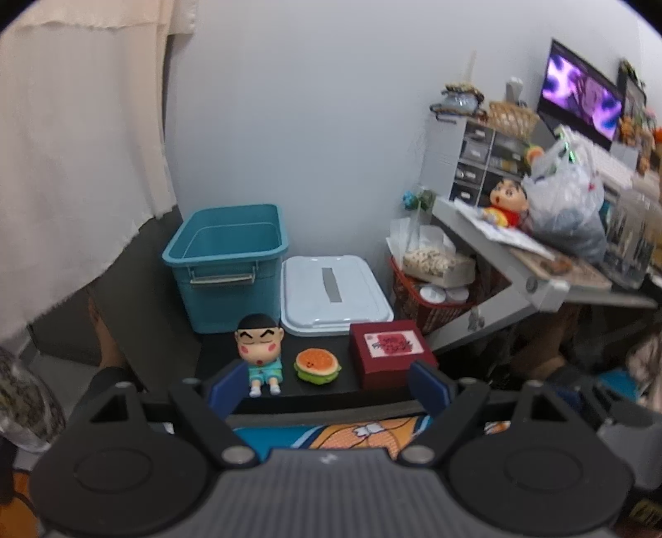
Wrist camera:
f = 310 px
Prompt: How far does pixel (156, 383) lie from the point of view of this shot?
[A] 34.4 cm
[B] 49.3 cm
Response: A

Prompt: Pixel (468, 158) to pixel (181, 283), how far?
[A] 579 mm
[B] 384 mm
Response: A

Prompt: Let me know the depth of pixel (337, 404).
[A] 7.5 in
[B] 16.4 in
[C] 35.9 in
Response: B

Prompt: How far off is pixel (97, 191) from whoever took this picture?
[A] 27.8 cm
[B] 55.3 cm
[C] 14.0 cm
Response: A

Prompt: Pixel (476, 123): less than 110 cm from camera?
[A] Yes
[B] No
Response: A

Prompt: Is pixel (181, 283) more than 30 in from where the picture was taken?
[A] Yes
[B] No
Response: B

